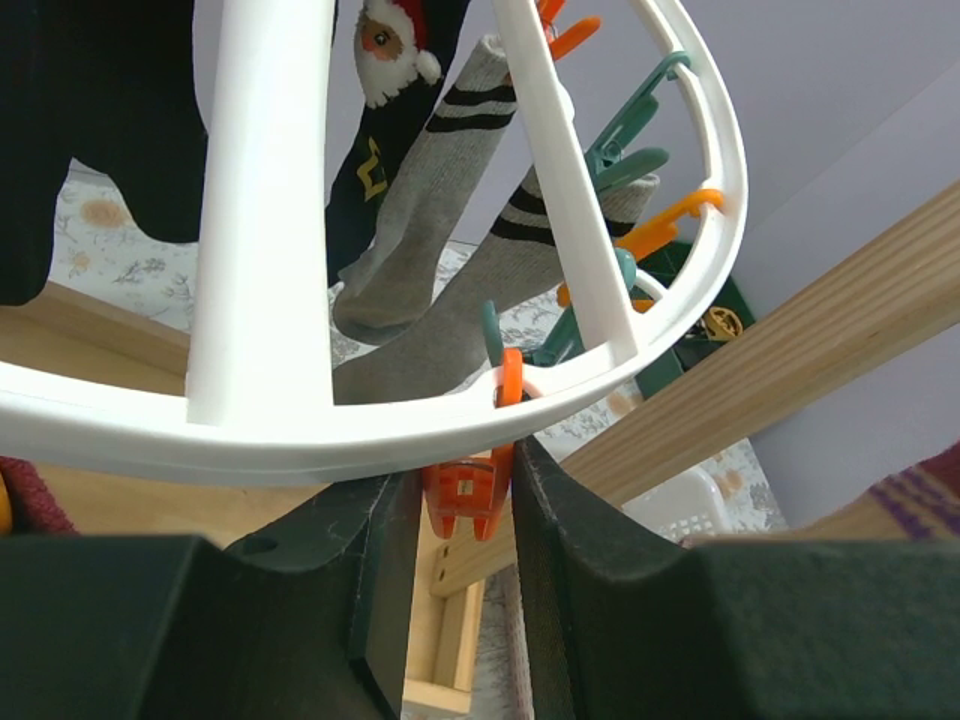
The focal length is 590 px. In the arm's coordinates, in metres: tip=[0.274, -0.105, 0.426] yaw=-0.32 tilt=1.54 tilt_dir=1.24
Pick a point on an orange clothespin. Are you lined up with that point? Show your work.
Orange clothespin: at (468, 492)
Going straight down, the gripper lands at: (462, 436)
Gap right in the picture ≈ 0.000 m
Gap up in the picture ≈ -0.017 m
Picture right, in the arm's axes = (cos(yaw), sin(yaw)) = (cos(-0.32), sin(-0.32)) = (0.949, -0.315)
Picture up, in the arm's axes = (-sin(yaw), cos(yaw)) = (0.315, 0.949)
Move = gap right · picture right + gap up · picture up = 0.000 · (0.949, -0.315) + (-0.017) · (0.315, 0.949) = (-0.005, -0.016) m
Goal = tip + move = (0.274, -0.105) + (-0.005, -0.016) = (0.269, -0.121) m
Distance to move = √((-0.005)² + (-0.016)²) = 0.017 m
Lined up (within 0.02 m)? 0.017 < 0.02, so yes
